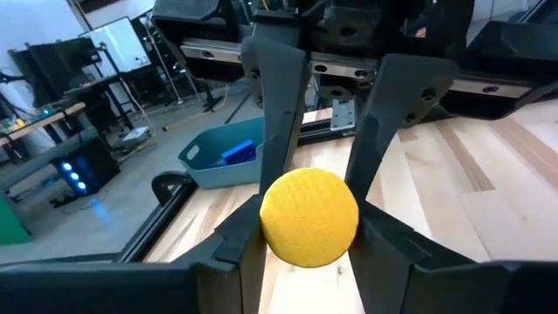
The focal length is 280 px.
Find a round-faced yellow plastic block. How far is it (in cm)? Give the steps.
Pixel: (309, 212)
Opposite edges: (309, 168), (309, 267)
Apparent span = 267 - 168 = 99 px
Physical span ≈ 2.9 cm
Distance = focal length * physical span / apparent span = 280 * 2.9 / 99 = 8.2 cm
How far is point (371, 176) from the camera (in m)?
0.12
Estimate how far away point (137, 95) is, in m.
5.11
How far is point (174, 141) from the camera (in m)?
4.02
